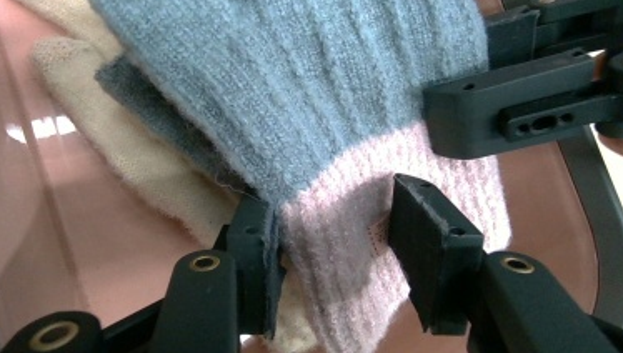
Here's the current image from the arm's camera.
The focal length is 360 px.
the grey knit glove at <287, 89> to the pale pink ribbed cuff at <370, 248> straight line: 47 mm
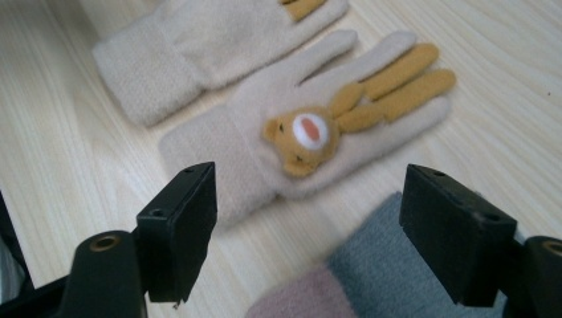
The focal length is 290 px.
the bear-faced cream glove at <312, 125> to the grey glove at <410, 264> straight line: 95 mm
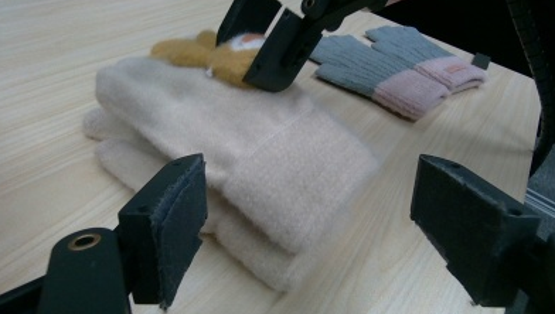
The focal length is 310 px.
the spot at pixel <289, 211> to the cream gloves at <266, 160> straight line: 27 mm
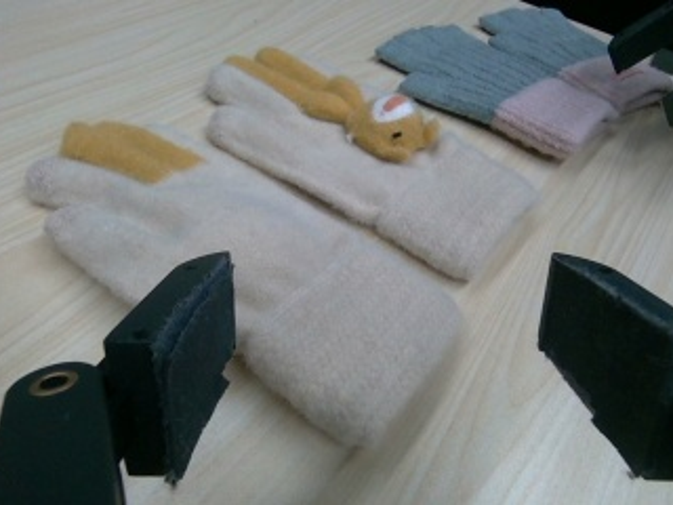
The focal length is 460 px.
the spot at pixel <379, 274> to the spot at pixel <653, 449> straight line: 112 mm
